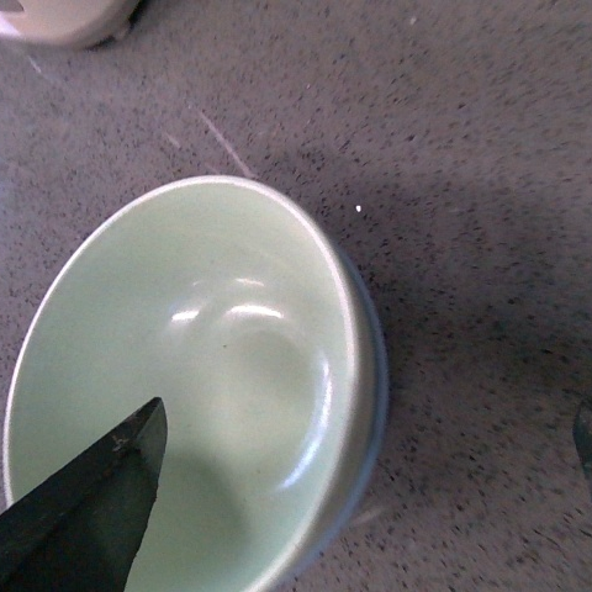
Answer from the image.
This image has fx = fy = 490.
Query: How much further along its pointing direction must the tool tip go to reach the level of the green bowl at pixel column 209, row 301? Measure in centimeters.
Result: 11.6 cm
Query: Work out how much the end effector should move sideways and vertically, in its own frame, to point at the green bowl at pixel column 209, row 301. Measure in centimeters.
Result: Left by 5.8 cm, down by 4.1 cm
